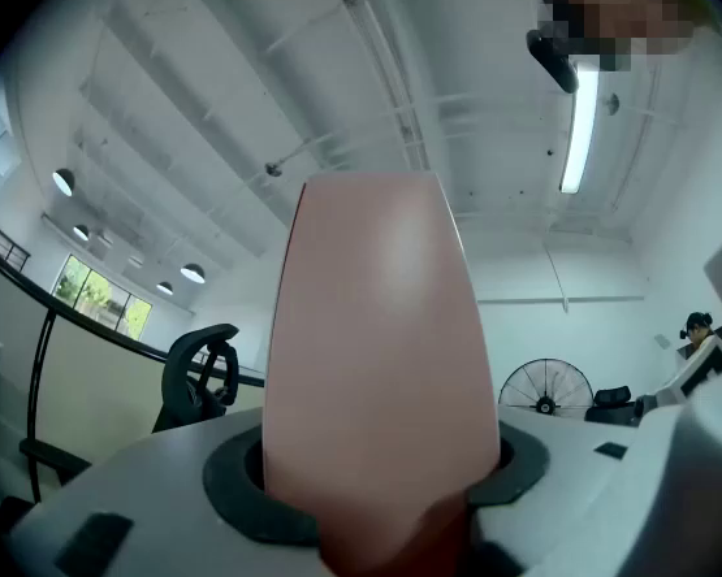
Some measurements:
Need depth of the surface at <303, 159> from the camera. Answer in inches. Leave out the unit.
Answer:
90.9
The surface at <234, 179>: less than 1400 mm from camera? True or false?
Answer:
false
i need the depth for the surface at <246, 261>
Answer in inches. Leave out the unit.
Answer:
189.4
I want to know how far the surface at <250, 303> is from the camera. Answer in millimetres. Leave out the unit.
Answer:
3967
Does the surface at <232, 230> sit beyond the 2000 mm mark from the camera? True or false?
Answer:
true
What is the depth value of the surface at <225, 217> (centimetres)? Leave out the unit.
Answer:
363.1
